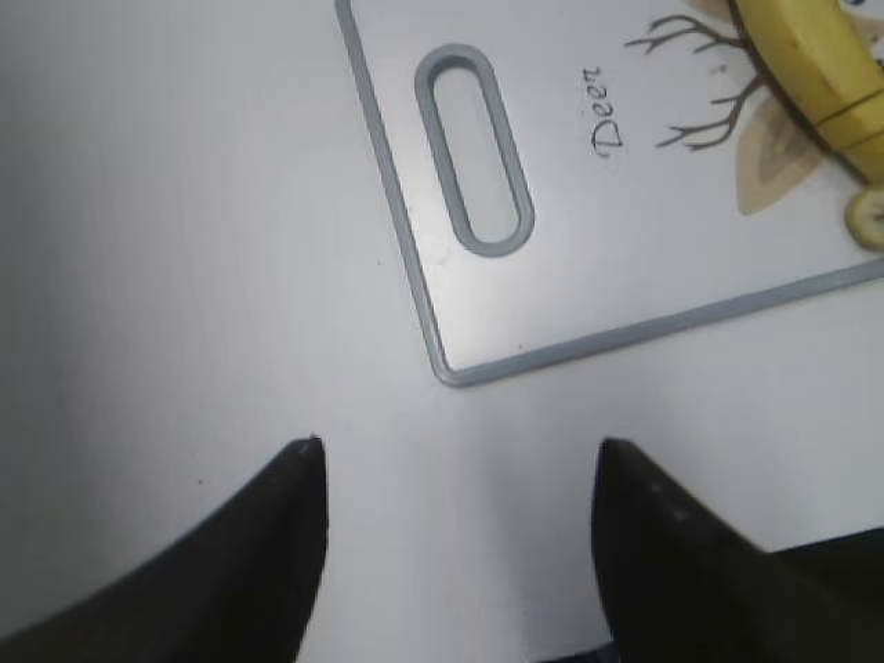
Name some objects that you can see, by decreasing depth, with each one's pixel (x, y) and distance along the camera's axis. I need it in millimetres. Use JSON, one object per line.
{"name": "white cutting board", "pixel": [671, 191], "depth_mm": 312}
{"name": "yellow banana", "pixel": [812, 49], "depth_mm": 284}

